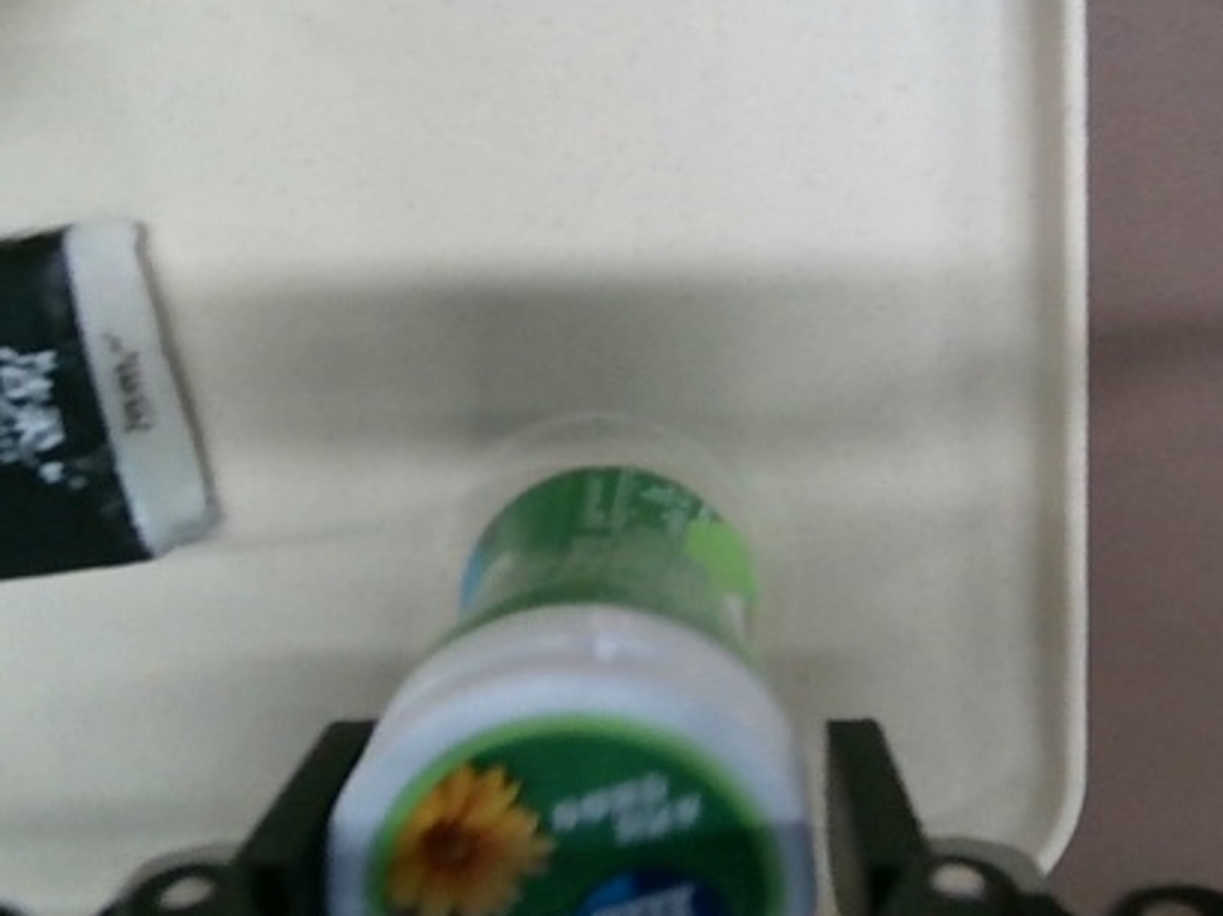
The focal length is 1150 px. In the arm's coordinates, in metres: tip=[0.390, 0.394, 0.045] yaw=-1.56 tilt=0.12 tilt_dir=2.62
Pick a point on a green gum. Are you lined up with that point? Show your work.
Green gum: pixel (577, 872)
Going straight down, the gripper lands at: (612, 760)
Error right in the image ~ 0.000 m
Error up in the image ~ 0.008 m (measured in the arm's xy plane; from this camera angle, the point appears below the landing spot)
Image right, in the arm's axes = (cos(yaw), sin(yaw)) = (cos(-1.56), sin(-1.56)) = (0.011, -1.000)
Image up, in the arm's axes = (-sin(yaw), cos(yaw)) = (1.000, 0.011)
Move = error right * image right + error up * image up = 0.000 * (0.011, -1.000) + 0.008 * (1.000, 0.011) = (0.008, 0.000) m
Target = tip + move = (0.390, 0.394) + (0.008, 0.000) = (0.398, 0.394) m
Length of the move = sqrt(0.008**2 + 0.000**2) = 0.008 m
Lined up (within 0.02 m)? 0.008 < 0.02, so yes
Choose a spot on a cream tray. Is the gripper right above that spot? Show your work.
Cream tray: pixel (702, 96)
Going straight down, the gripper lands at: (612, 760)
Error right in the image ~ 0.011 m
Error up in the image ~ 0.087 m
Image right, in the arm's axes = (cos(yaw), sin(yaw)) = (cos(-1.56), sin(-1.56)) = (0.011, -1.000)
Image up, in the arm's axes = (-sin(yaw), cos(yaw)) = (1.000, 0.011)
Move = error right * image right + error up * image up = 0.011 * (0.011, -1.000) + 0.087 * (1.000, 0.011) = (0.087, -0.010) m
Target = tip + move = (0.390, 0.394) + (0.087, -0.010) = (0.477, 0.384) m
Length of the move = sqrt(0.087**2 + (-0.010)**2) = 0.088 m
Lined up (within 0.02 m)? 0.088 >= 0.02, so no
